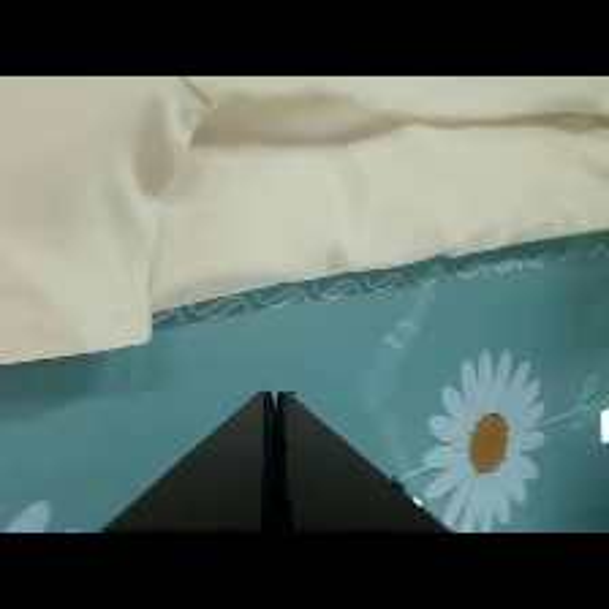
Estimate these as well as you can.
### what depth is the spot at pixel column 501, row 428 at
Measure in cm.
Around 42.8 cm.

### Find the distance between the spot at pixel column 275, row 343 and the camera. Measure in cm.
It's roughly 32.0 cm from the lens.

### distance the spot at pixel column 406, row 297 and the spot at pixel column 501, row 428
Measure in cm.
12.5 cm

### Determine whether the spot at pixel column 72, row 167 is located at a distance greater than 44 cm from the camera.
No.

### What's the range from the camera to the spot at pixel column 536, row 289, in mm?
440 mm.

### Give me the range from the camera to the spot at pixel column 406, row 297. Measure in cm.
37.0 cm.

